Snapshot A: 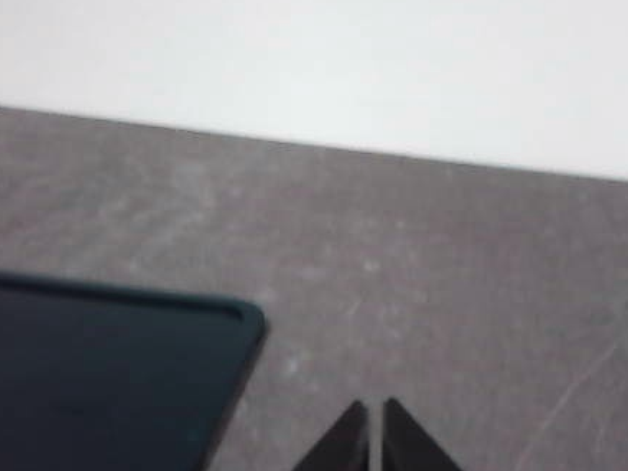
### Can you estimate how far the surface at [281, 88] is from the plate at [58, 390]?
17.6 inches

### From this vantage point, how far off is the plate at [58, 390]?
13.2 inches

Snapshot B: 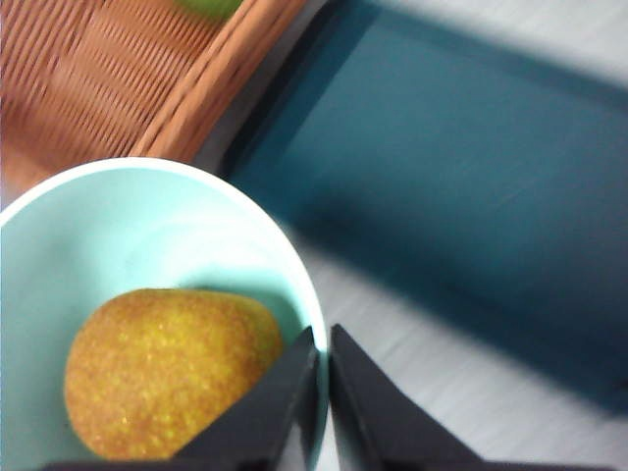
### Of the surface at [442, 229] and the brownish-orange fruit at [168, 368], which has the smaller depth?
the brownish-orange fruit at [168, 368]

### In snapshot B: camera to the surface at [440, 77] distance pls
10.7 inches

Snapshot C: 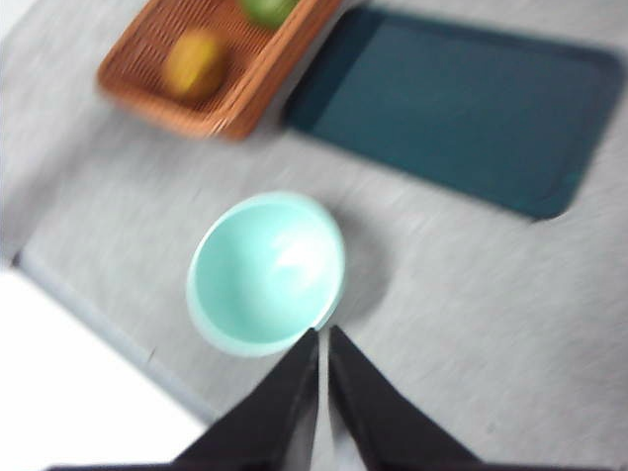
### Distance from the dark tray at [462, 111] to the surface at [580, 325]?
7.6 inches

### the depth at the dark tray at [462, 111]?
15.0 inches

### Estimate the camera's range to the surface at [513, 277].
12.6 inches

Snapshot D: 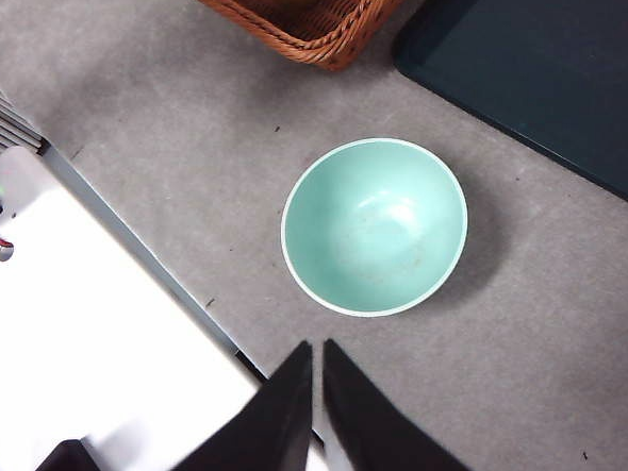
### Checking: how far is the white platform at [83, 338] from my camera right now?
16.2 inches

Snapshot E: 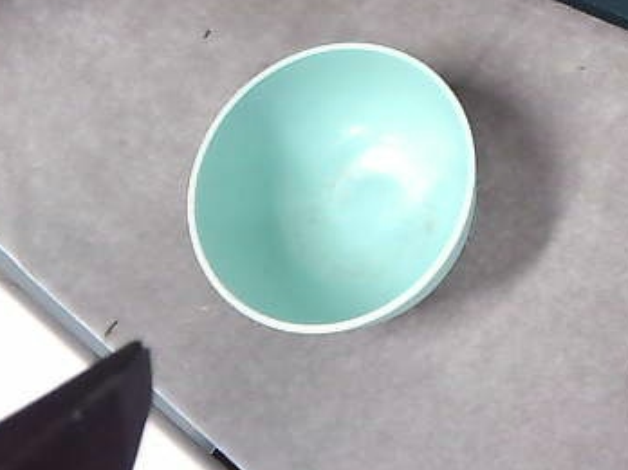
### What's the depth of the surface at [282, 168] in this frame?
14.6 inches

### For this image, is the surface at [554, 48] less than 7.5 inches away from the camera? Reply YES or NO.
NO

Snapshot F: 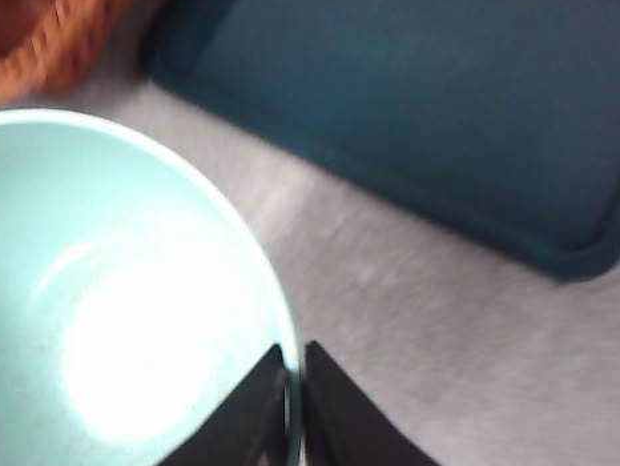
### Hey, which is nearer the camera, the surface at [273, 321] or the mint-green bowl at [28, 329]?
the surface at [273, 321]

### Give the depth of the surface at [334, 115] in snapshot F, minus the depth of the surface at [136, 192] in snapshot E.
-4.6 inches

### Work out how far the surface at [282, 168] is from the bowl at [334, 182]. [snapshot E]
1.0 inches

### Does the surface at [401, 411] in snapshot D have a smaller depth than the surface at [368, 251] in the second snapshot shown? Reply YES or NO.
NO

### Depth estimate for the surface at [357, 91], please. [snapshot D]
16.0 inches

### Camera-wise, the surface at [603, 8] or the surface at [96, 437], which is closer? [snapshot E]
the surface at [96, 437]

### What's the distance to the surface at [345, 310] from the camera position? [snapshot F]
11.3 inches

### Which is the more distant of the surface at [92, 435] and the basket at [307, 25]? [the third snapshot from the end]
the basket at [307, 25]

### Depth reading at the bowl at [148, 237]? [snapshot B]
6.6 inches

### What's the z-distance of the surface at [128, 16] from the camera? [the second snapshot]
13.3 inches

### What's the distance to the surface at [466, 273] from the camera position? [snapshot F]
11.1 inches

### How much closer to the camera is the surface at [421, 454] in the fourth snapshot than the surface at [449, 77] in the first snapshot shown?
23.3 inches

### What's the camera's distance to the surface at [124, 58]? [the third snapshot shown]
19.1 inches

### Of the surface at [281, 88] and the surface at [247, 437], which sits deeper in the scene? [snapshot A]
the surface at [281, 88]

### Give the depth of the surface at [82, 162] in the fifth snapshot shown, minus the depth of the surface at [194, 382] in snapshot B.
12.5 inches

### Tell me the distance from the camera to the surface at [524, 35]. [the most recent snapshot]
12.0 inches

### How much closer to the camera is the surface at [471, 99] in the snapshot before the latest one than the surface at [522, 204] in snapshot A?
9.5 inches

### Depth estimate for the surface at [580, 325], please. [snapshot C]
11.6 inches

